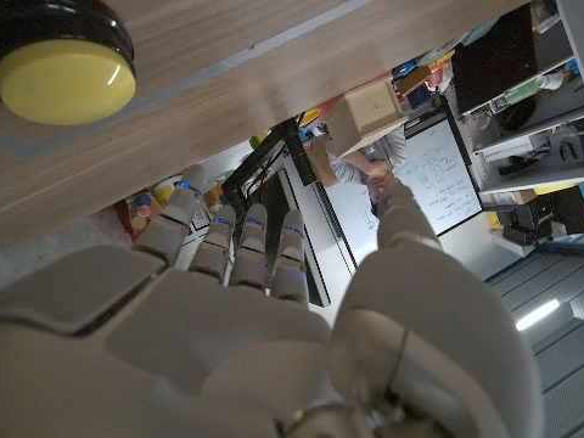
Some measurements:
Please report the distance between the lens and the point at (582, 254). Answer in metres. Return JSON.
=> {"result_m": 2.07}
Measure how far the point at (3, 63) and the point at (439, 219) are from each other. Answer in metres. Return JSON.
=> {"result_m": 2.35}
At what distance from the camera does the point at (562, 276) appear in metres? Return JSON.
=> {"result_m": 1.99}
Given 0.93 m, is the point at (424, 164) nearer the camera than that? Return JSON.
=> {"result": false}
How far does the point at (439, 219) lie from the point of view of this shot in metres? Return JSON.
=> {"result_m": 2.09}
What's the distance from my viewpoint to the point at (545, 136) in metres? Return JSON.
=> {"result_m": 1.73}
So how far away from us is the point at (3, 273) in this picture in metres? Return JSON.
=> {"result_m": 0.44}
